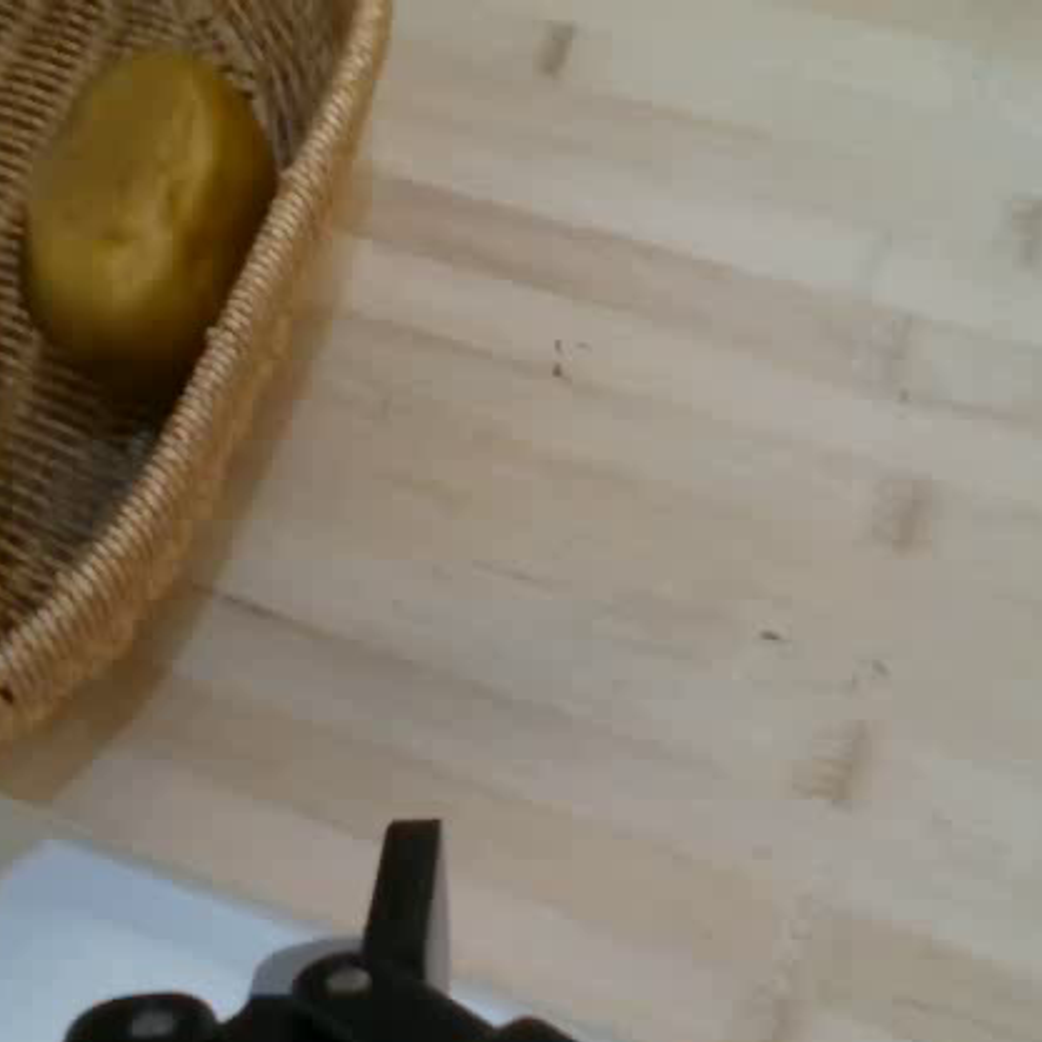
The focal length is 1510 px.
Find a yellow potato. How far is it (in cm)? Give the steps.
Pixel: (156, 176)
Endpoints: (69, 357), (212, 71)
Size in pixels = sqrt((212 - 69)^2 + (357 - 71)^2) = 320 px
True size ≈ 8.5 cm
Distance from the camera = focal length * true size / size in pixels = 1510 * 8.5 / 320 = 40.1 cm
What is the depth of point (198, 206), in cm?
38.3
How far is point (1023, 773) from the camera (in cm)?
36.6
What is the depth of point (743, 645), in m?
0.386
